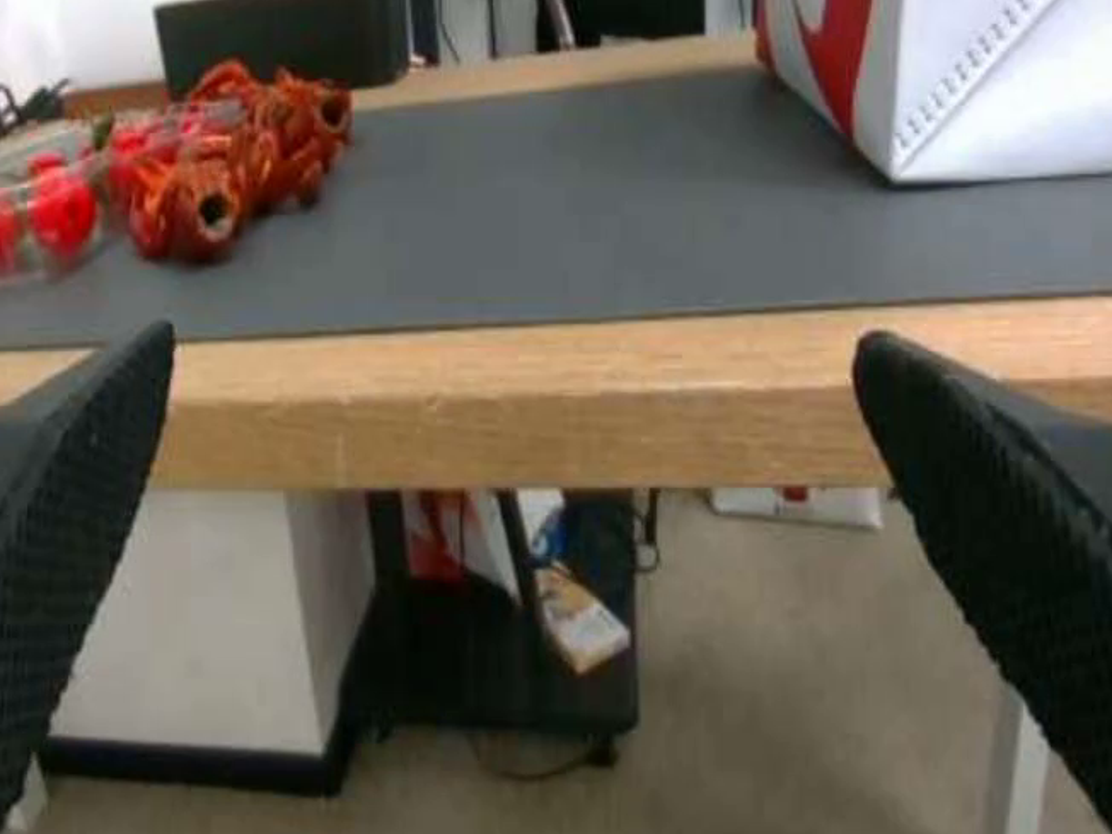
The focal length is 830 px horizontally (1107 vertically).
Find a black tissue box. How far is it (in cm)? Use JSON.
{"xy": [336, 26], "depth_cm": 78.3}
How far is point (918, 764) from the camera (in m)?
1.106
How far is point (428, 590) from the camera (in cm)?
139.8
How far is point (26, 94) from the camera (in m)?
1.001
